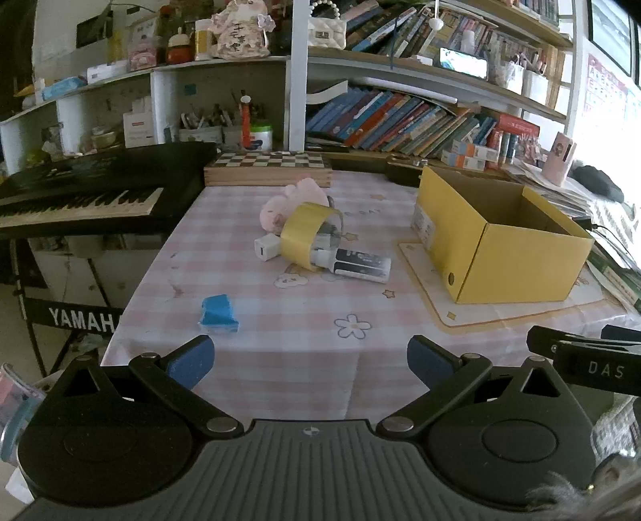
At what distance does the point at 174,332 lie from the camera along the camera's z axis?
0.29 metres

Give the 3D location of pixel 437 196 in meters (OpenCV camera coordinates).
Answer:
(0.189, -0.103, 0.407)

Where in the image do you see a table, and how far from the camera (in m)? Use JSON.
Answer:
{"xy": [279, 361], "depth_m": 0.289}

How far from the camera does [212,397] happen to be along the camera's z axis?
325 millimetres

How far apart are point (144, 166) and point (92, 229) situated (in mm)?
222

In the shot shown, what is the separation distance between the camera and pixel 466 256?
32.7cm

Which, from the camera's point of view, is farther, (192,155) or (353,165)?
(353,165)

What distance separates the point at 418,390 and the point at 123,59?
112.1cm

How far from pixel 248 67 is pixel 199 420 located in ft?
3.40

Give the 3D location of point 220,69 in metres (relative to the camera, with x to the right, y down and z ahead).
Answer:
(-0.296, -0.659, 0.816)

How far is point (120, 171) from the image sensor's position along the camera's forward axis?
0.62 meters

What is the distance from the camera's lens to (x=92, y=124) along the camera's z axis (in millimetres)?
819

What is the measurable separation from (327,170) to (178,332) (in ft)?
1.54

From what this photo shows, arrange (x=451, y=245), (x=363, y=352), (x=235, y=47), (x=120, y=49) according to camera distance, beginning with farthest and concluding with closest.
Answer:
1. (x=120, y=49)
2. (x=235, y=47)
3. (x=451, y=245)
4. (x=363, y=352)

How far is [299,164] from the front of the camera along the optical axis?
63.7 cm

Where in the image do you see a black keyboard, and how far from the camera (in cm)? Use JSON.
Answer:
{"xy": [80, 192], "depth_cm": 55.9}

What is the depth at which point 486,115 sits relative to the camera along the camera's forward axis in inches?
31.53

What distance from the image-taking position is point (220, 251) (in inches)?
16.50

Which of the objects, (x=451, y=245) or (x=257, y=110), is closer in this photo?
(x=451, y=245)

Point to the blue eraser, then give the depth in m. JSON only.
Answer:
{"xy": [218, 313], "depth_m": 0.285}
